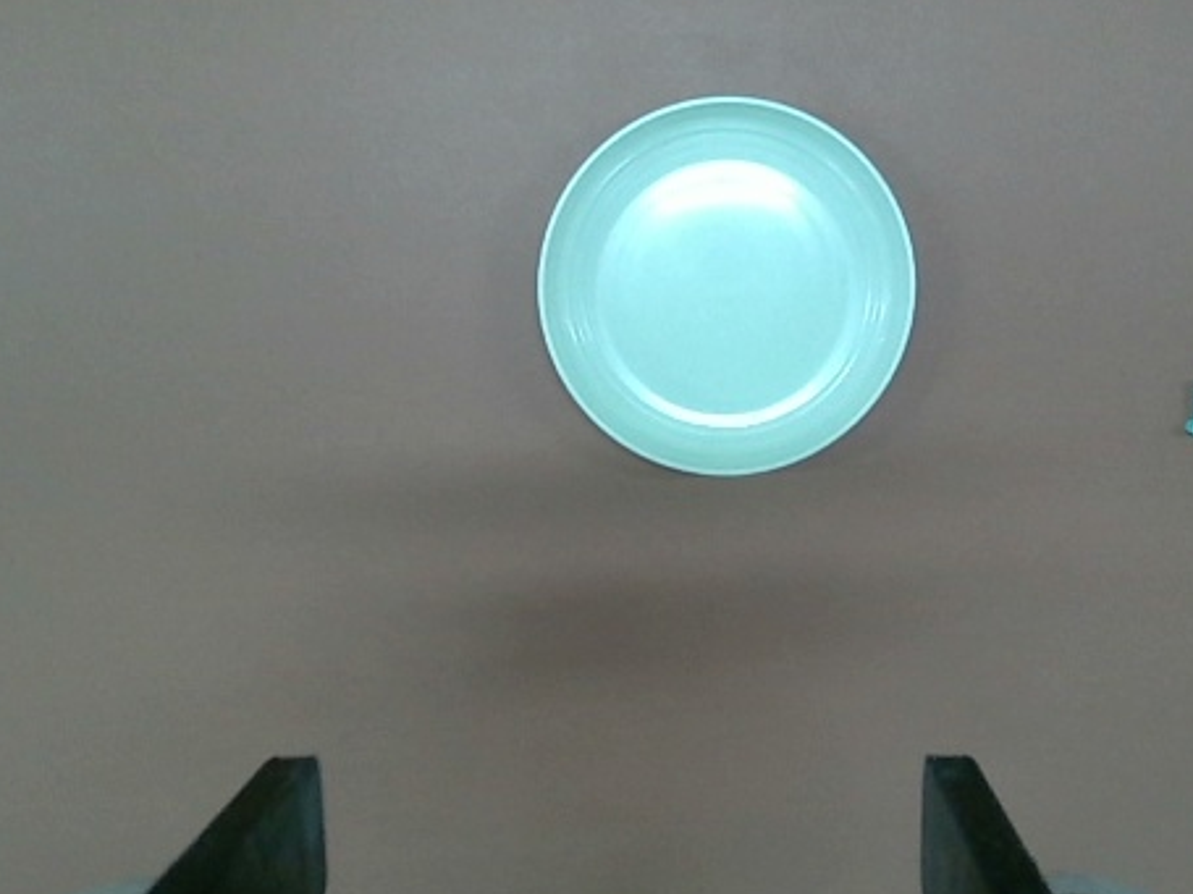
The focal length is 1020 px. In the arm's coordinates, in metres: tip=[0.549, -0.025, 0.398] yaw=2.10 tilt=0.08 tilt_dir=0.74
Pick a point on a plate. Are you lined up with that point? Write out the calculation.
Plate: pixel (724, 276)
Going straight down, the gripper lands at: (658, 386)
Gap right in the image: about 0.038 m
Gap up in the image: about 0.059 m
Image right, in the arm's axes = (cos(yaw), sin(yaw)) = (cos(2.10), sin(2.10)) = (-0.505, 0.863)
Image up, in the arm's axes = (-sin(yaw), cos(yaw)) = (-0.863, -0.505)
Move = gap right * image right + gap up * image up = 0.038 * (-0.505, 0.863) + 0.059 * (-0.863, -0.505) = (-0.070, 0.003) m
New position = tip + move = (0.549, -0.025) + (-0.070, 0.003) = (0.479, -0.022) m
Distance to move = sqrt((-0.070)^2 + 0.003^2) = 0.070 m
Lined up (within 0.02 m)? 0.070 >= 0.02, so no
